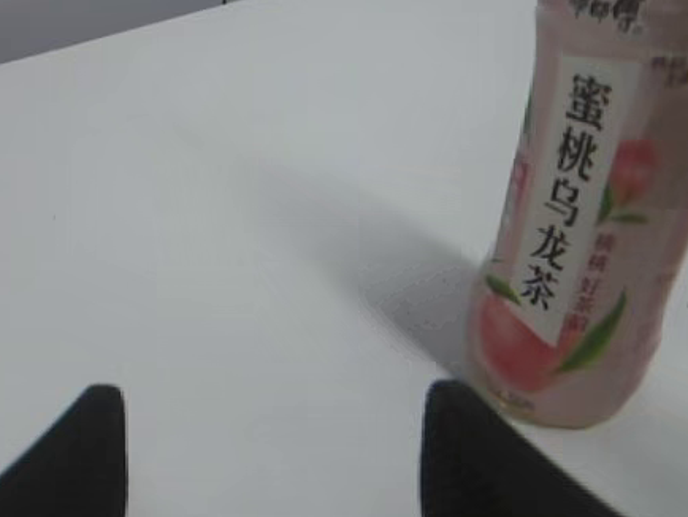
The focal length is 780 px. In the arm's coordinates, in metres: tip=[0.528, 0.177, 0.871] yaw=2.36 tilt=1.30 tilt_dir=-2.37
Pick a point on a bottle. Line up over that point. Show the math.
Bottle: at (615, 157)
Where the gripper would land: below the picture
Gap right in the picture ≈ 0.097 m
Gap up in the picture ≈ 0.111 m
Picture right, in the arm's axes = (cos(yaw), sin(yaw)) = (cos(2.36), sin(2.36)) = (-0.710, 0.704)
Picture up, in the arm's axes = (-sin(yaw), cos(yaw)) = (-0.704, -0.710)
Move = gap right × picture right + gap up × picture up = 0.097 × (-0.710, 0.704) + 0.111 × (-0.704, -0.710) = (-0.147, -0.011) m
New position = tip + move = (0.528, 0.177) + (-0.147, -0.011) = (0.381, 0.166) m
Distance to move = √((-0.147)² + (-0.011)²) = 0.147 m
Lined up before moving (within 0.02 m)? 0.147 ≥ 0.02, so no
